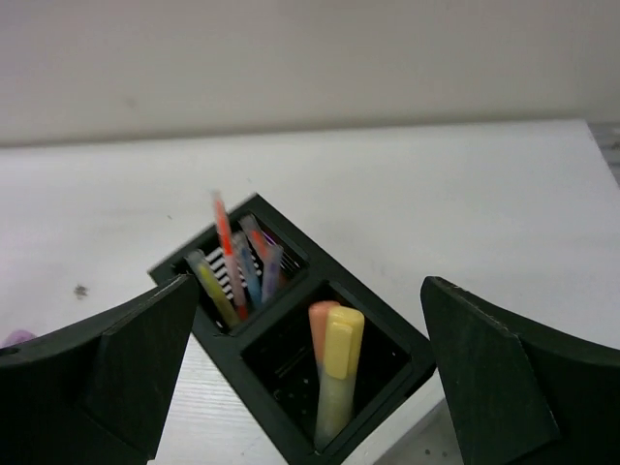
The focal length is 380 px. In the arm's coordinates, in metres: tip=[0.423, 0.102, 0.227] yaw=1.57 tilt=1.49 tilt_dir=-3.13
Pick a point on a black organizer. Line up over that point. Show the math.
Black organizer: pixel (263, 356)
Spot straight below the gripper: (333, 373)
Offset right in the image ~ -0.049 m
Offset up in the image ~ 0.016 m
Image right, in the arm's axes = (cos(yaw), sin(yaw)) = (cos(1.57), sin(1.57)) = (0.001, 1.000)
Image up, in the arm's axes = (-sin(yaw), cos(yaw)) = (-1.000, 0.001)
Move = offset right * image right + offset up * image up = -0.049 * (0.001, 1.000) + 0.016 * (-1.000, 0.001) = (-0.016, -0.049) m
Target = tip + move = (0.423, 0.102) + (-0.016, -0.049) = (0.407, 0.053) m
Distance to move = sqrt((-0.016)**2 + (-0.049)**2) = 0.052 m
Lined up already (within 0.02 m)? 0.052 >= 0.02, so no
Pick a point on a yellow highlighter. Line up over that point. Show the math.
Yellow highlighter: pixel (345, 322)
Spot straight below the gripper: (333, 373)
Offset right in the image ~ 0.010 m
Offset up in the image ~ 0.023 m
Image right, in the arm's axes = (cos(yaw), sin(yaw)) = (cos(1.57), sin(1.57)) = (0.001, 1.000)
Image up, in the arm's axes = (-sin(yaw), cos(yaw)) = (-1.000, 0.001)
Move = offset right * image right + offset up * image up = 0.010 * (0.001, 1.000) + 0.023 * (-1.000, 0.001) = (-0.023, 0.010) m
Target = tip + move = (0.423, 0.102) + (-0.023, 0.010) = (0.400, 0.112) m
Distance to move = sqrt((-0.023)**2 + 0.010**2) = 0.025 m
Lined up already (within 0.02 m)? 0.025 >= 0.02, so no
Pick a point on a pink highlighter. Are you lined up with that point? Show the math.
Pink highlighter: pixel (320, 310)
Spot straight below the gripper: (333, 373)
Offset right in the image ~ -0.007 m
Offset up in the image ~ 0.038 m
Image right, in the arm's axes = (cos(yaw), sin(yaw)) = (cos(1.57), sin(1.57)) = (0.001, 1.000)
Image up, in the arm's axes = (-sin(yaw), cos(yaw)) = (-1.000, 0.001)
Move = offset right * image right + offset up * image up = -0.007 * (0.001, 1.000) + 0.038 * (-1.000, 0.001) = (-0.038, -0.007) m
Target = tip + move = (0.423, 0.102) + (-0.038, -0.007) = (0.385, 0.095) m
Distance to move = sqrt((-0.038)**2 + (-0.007)**2) = 0.039 m
Lined up (within 0.02 m)? 0.039 >= 0.02, so no
